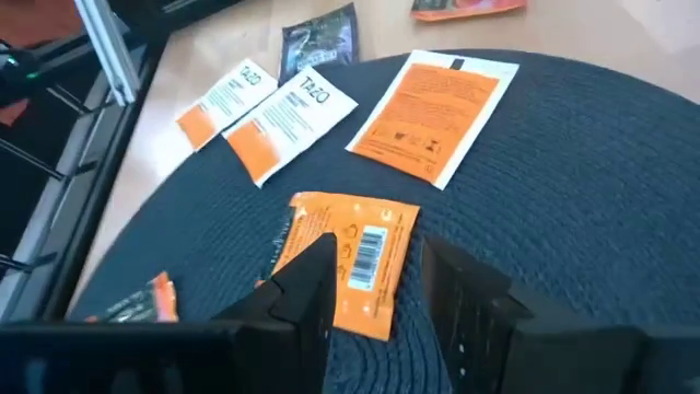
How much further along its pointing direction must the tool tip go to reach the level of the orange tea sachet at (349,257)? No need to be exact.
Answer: 5 cm
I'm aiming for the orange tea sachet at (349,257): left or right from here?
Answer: Left
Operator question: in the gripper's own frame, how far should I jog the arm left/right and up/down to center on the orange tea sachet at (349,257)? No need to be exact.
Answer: Left: 1 cm, down: 3 cm
